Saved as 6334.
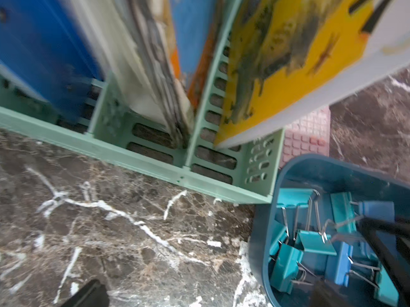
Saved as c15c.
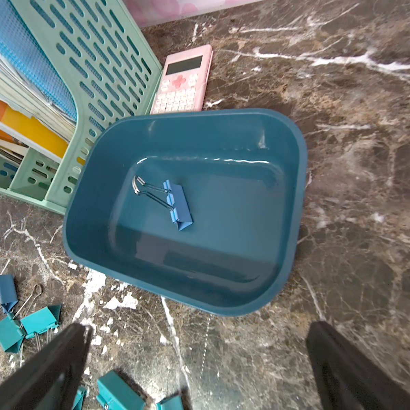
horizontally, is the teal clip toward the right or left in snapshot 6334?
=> Right.
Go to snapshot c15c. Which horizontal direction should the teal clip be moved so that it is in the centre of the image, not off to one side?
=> Right.
